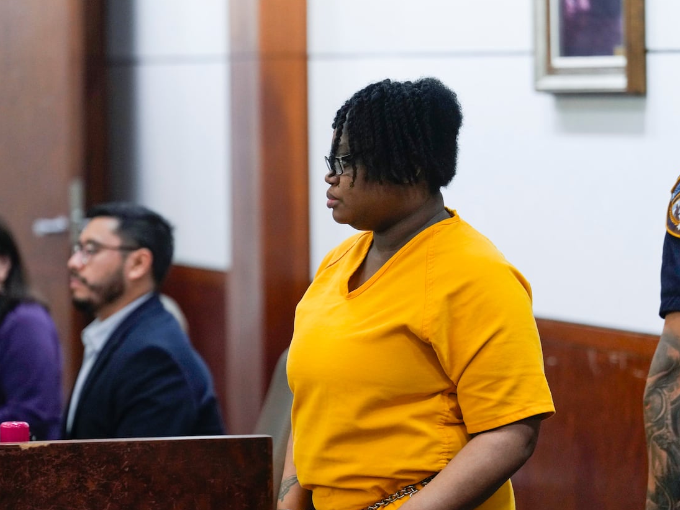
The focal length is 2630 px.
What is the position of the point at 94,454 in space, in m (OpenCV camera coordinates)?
(-0.37, 0.30, 4.01)

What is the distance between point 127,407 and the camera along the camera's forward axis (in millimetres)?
6147

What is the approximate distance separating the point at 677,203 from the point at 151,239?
10.7 feet

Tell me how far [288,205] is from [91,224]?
1913 millimetres

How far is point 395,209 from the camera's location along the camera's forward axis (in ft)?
12.8

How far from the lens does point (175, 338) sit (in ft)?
20.8

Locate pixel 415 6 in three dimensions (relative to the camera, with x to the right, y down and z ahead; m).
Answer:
(0.22, -0.72, 7.64)

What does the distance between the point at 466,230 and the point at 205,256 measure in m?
6.26

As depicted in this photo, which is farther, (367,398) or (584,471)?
(584,471)

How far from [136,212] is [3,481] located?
3.07 metres

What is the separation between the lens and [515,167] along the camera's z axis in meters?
6.70

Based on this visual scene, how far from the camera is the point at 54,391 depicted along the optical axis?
23.2ft

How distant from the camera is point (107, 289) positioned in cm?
675

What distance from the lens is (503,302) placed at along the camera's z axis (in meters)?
3.73

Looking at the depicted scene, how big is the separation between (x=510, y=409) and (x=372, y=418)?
0.21 m

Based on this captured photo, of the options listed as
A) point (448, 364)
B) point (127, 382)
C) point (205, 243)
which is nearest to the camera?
point (448, 364)

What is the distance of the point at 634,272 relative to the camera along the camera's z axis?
5966 mm

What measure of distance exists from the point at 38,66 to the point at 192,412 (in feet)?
15.5

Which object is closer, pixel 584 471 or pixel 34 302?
pixel 584 471

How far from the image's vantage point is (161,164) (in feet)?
35.4

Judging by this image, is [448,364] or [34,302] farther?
[34,302]

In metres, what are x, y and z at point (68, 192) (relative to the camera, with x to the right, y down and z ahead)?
(-1.07, -0.25, 10.37)

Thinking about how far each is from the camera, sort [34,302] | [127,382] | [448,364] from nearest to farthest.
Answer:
1. [448,364]
2. [127,382]
3. [34,302]
